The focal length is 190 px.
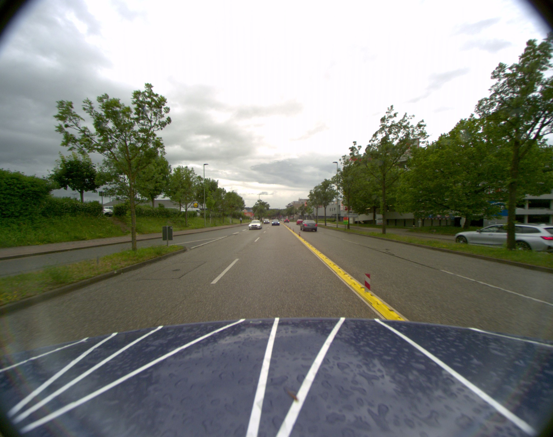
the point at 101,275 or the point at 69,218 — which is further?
the point at 69,218

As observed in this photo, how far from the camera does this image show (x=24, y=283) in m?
4.74

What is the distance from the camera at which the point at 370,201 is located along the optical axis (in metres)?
34.4

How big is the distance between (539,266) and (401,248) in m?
4.90

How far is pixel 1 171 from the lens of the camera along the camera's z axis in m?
10.1

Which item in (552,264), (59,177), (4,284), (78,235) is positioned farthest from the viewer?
(59,177)

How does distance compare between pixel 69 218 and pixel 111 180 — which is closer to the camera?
pixel 69 218

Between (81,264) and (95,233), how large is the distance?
10461 mm

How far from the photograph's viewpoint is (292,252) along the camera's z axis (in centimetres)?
946

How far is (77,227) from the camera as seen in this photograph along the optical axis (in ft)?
46.2

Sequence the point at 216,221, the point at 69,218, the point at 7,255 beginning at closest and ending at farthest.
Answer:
1. the point at 7,255
2. the point at 69,218
3. the point at 216,221

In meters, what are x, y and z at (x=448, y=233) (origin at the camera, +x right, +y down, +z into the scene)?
(18.13, 1.41, 20.62)

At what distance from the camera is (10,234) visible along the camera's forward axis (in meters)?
10.2

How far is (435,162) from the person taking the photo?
19.7 m

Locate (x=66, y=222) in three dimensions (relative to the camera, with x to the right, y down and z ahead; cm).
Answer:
(-1508, 10, 1390)

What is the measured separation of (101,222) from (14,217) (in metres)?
5.98

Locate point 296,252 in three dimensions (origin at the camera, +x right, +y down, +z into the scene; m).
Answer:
(0.93, 1.54, 9.36)

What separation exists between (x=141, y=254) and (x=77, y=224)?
11.5 m

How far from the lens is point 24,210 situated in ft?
36.7

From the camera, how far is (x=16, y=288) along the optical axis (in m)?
4.34

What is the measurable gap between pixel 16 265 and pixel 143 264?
441cm

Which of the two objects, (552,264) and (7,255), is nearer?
(552,264)

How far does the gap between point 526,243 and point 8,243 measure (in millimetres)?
24455
